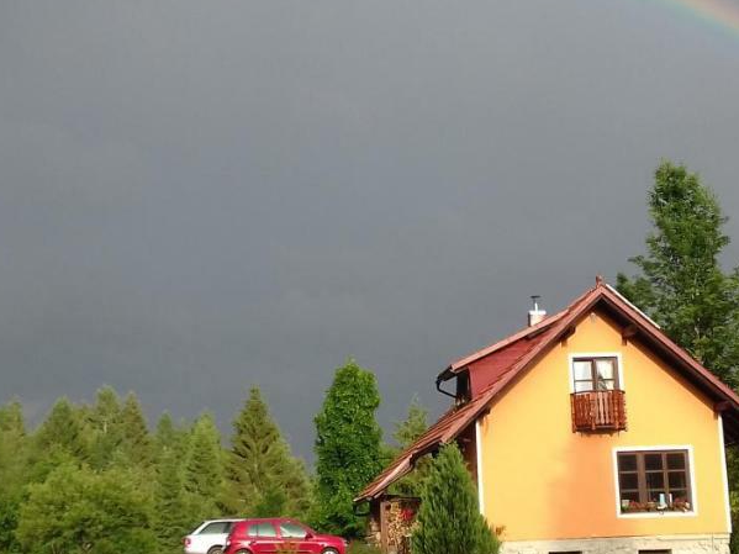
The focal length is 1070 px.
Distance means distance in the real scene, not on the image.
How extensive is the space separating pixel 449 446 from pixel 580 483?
249 inches

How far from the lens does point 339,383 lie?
52.0 meters

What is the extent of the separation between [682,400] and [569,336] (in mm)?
4252

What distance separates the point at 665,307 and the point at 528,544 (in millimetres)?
22791

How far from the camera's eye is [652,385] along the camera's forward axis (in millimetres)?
34244

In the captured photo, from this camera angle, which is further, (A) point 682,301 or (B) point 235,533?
(A) point 682,301

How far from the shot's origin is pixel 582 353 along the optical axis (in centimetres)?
3415

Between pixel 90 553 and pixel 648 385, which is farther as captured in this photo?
pixel 90 553

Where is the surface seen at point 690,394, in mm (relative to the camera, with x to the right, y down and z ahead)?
(10367, 3805, 34353)

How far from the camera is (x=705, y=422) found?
3421cm

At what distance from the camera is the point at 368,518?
4891cm

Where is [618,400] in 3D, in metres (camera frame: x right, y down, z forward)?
(7.79, 3.87, 33.32)

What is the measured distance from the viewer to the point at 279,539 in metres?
35.8

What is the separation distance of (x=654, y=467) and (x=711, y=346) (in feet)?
61.3

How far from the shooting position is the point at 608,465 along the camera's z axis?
33408mm

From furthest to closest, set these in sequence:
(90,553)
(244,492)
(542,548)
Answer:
(244,492) > (90,553) > (542,548)

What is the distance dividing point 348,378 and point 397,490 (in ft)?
46.3

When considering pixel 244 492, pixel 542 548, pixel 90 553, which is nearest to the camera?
pixel 542 548

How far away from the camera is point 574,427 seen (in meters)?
33.6

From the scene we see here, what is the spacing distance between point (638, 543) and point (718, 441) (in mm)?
4297

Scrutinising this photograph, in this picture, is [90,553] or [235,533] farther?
[90,553]

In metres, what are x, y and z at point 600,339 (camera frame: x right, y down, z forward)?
(7.44, 2.04, 34.30)

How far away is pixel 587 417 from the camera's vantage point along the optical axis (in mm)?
33287
